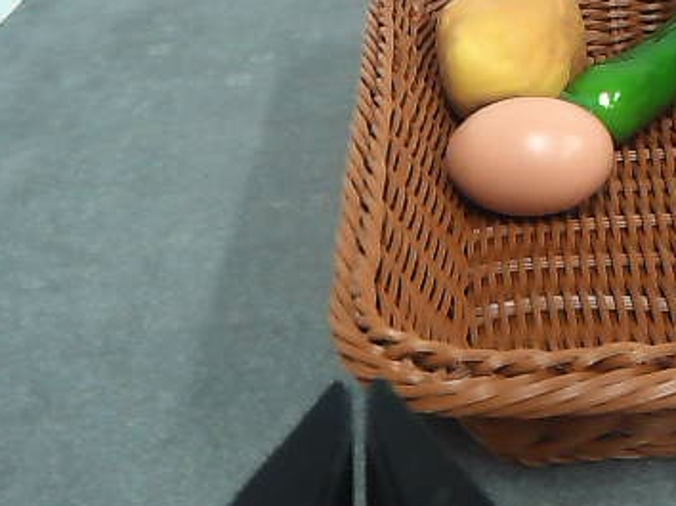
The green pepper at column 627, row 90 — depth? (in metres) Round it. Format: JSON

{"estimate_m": 0.34}

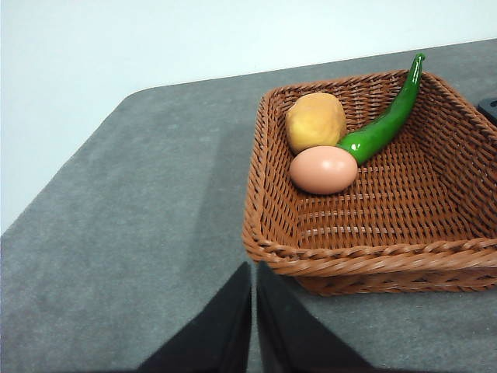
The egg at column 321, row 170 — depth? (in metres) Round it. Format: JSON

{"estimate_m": 0.30}

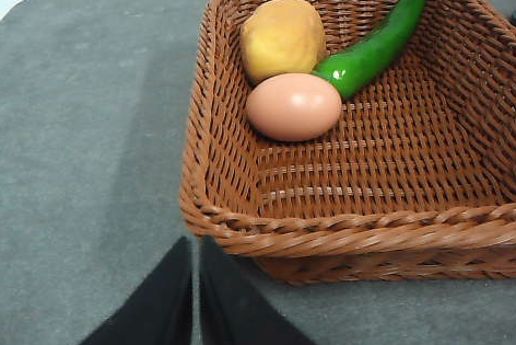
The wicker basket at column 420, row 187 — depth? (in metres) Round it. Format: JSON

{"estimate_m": 0.28}

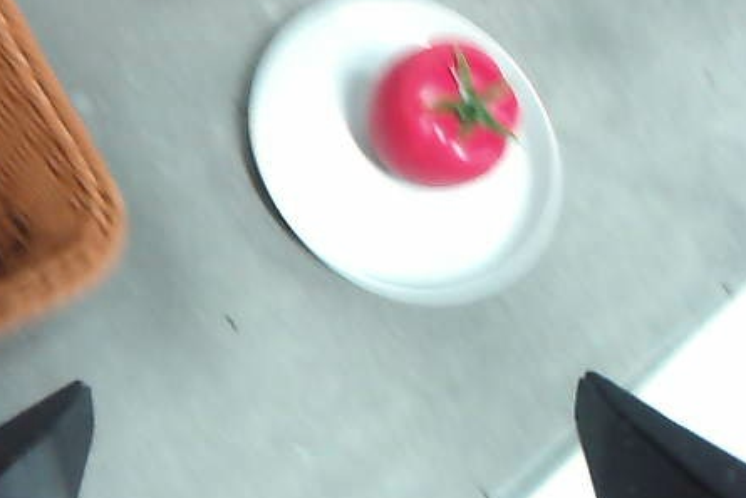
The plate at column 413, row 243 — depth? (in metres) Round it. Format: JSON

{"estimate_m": 0.43}

